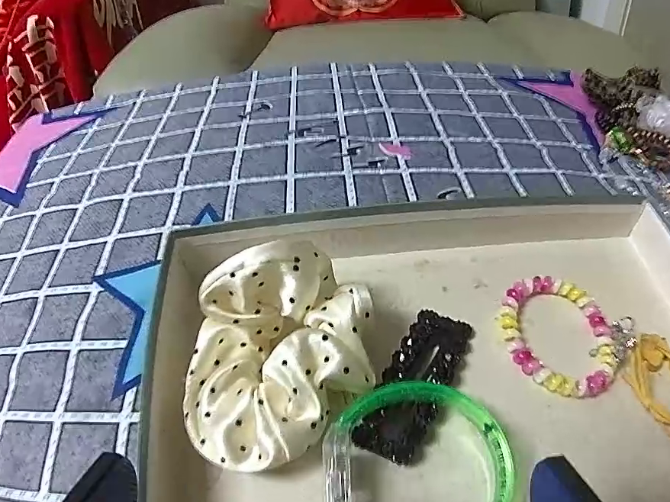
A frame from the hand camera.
Q1. Would it be a mistake to describe the dotted cream scrunchie as being to the right of the black hair clip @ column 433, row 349 in this photo?
A1. Yes.

Q2. Quick one: tapping the dotted cream scrunchie to move it nearer the black hair clip. left or right side, as seen in the image?
A2. Left.

